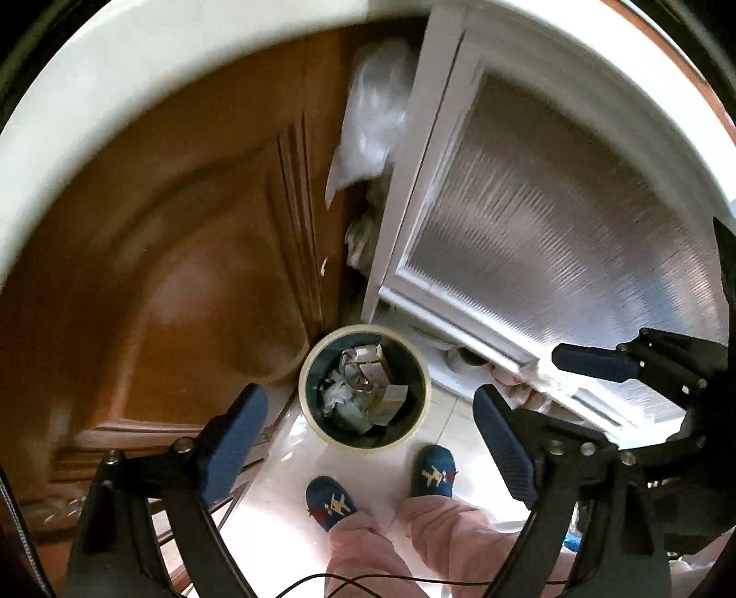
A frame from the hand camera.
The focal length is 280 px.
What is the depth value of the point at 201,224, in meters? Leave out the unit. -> 0.111
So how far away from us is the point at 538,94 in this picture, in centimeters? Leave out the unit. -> 11.9
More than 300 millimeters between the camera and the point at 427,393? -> Yep
